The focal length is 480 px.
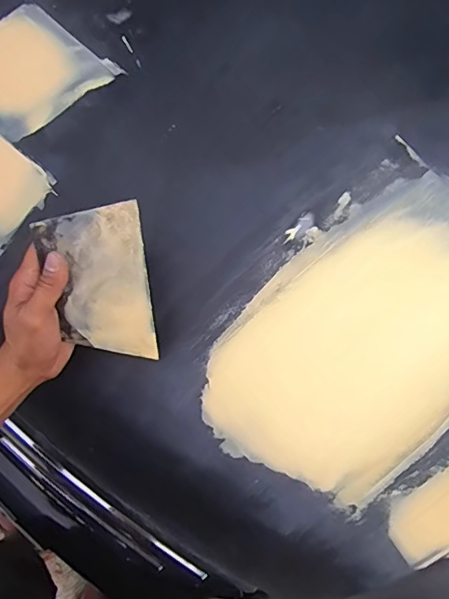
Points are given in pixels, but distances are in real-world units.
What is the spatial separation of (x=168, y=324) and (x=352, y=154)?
0.26 metres

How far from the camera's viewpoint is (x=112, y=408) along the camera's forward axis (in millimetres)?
495

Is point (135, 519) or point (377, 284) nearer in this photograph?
point (377, 284)

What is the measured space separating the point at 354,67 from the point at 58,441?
0.52m

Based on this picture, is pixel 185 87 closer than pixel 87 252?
No

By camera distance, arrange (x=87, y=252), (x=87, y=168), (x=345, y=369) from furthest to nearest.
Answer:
1. (x=87, y=168)
2. (x=345, y=369)
3. (x=87, y=252)

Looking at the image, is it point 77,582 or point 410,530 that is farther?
point 77,582

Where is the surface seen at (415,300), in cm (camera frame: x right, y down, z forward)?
(18.7, 0.1, 46.9)

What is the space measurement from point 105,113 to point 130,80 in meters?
0.05

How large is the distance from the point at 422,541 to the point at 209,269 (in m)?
0.32

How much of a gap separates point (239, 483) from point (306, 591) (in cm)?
13.5

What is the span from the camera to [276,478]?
1.508 ft

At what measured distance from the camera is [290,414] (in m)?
0.47

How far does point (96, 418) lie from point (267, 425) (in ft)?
0.59

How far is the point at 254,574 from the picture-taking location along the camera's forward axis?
50.6cm

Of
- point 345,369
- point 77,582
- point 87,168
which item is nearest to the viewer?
point 345,369

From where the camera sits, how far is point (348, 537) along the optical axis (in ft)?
1.47

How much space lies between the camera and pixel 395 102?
50.4 cm

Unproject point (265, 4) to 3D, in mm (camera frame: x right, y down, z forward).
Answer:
(46, -333, 542)

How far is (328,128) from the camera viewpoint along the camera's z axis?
505 mm

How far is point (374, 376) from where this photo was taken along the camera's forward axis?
1.518ft

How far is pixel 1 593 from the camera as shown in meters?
0.65

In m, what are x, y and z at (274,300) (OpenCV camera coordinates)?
(0.049, 0.001, 0.473)
